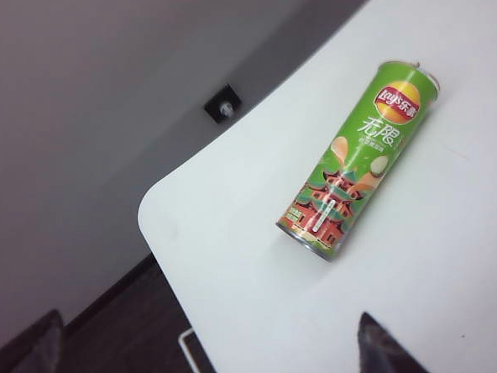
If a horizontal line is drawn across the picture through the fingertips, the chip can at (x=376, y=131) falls above it.
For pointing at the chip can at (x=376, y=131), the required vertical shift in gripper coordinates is down.
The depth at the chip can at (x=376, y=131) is 36.8 cm.
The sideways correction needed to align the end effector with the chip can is 13.4 cm to the right.
